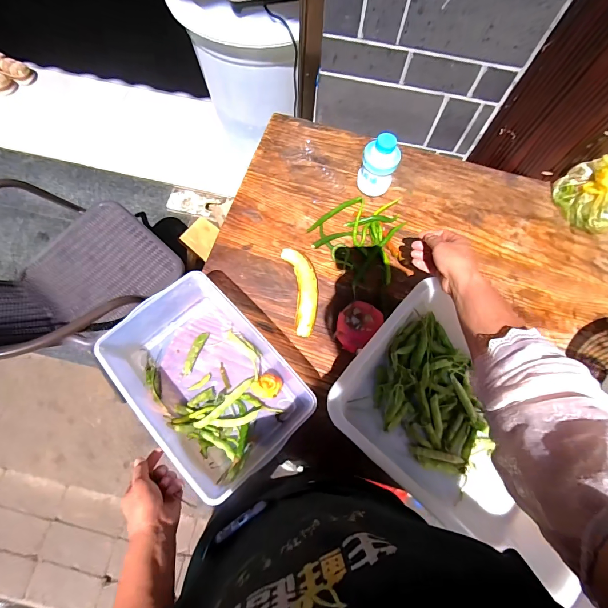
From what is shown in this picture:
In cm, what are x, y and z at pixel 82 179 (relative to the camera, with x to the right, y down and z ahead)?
(-105.2, -58.9, 162.2)

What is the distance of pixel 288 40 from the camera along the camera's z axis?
3.465 feet

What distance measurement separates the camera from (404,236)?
76.4 cm

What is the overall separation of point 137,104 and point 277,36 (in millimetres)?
1222

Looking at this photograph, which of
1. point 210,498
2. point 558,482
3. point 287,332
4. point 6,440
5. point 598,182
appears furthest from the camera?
point 6,440

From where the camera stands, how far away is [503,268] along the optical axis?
752mm

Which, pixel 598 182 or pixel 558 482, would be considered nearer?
pixel 558 482

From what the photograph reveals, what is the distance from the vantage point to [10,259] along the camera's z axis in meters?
1.443

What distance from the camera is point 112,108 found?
1.916 m

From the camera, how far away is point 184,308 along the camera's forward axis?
655mm

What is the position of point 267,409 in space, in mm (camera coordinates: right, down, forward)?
(-65, 187, 606)

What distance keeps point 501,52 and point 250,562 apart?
3.051 feet

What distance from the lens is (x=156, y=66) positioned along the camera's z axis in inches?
71.97

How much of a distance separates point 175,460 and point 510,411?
442mm

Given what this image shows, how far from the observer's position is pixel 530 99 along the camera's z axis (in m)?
0.721

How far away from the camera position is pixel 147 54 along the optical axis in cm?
179.5

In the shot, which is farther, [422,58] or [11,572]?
[11,572]

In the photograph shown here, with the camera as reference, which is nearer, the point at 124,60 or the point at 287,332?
the point at 287,332

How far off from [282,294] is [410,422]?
1.107 feet

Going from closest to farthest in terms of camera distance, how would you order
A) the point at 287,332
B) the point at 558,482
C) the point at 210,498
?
the point at 558,482 < the point at 210,498 < the point at 287,332

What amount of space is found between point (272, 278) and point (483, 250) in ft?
1.559

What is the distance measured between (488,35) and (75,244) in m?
1.217

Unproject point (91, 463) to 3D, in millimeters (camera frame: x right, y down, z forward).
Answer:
(-784, 590, 1265)
